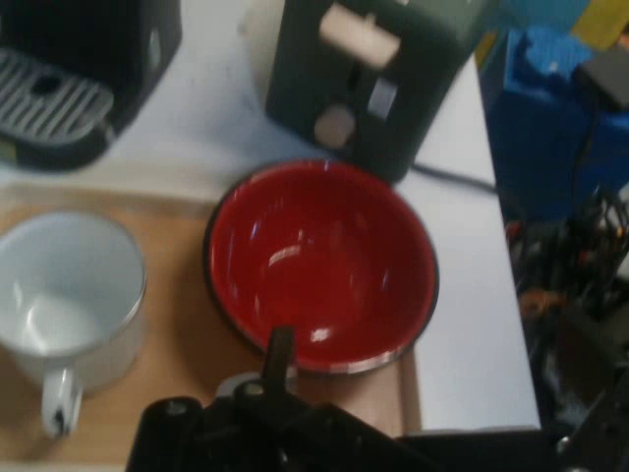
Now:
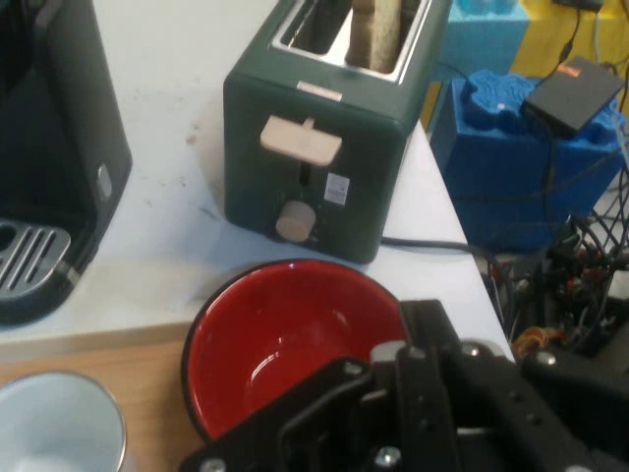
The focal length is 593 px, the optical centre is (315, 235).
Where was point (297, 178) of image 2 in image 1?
[345, 80]
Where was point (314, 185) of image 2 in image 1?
[360, 91]
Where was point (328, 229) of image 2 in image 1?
[365, 141]
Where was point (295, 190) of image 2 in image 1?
[340, 93]
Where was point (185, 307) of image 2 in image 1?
[214, 185]
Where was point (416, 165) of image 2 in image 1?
[460, 100]
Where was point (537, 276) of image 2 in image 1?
[552, 241]
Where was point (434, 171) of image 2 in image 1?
[479, 109]
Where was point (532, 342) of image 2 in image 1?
[531, 303]
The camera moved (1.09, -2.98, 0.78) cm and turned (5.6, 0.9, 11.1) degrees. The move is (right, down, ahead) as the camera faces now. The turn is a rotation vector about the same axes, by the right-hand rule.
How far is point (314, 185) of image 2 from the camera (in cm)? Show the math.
In image 1: (360, 91)
Lens distortion: small
Without the rotation = (360, 91) rotated by (-5.6, -0.9, -11.1) degrees = (327, 146)
Disparity in y = 146 - 185 = -39 px
Pixels from centre = 146 - 235 = -89 px
Depth = (focal length * move down - pixels from centre * move ahead) / disparity = (593 * (-2.98) - (-89) * 0.78) / (-39) = (-1767.14 - (-69.42)) / (-39) = -1697.72 / (-39) = 43.5 cm
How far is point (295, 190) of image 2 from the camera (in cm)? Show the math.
In image 1: (340, 93)
Lens distortion: small
Without the rotation = (340, 93) rotated by (-5.6, -0.9, -11.1) degrees = (309, 152)
Disparity in y = 152 - 190 = -38 px
Pixels from centre = 152 - 235 = -83 px
Depth = (focal length * move down - pixels from centre * move ahead) / disparity = (593 * (-2.98) - (-83) * 0.78) / (-38) = (-1767.14 - (-64.74)) / (-38) = -1702.4 / (-38) = 44.8 cm
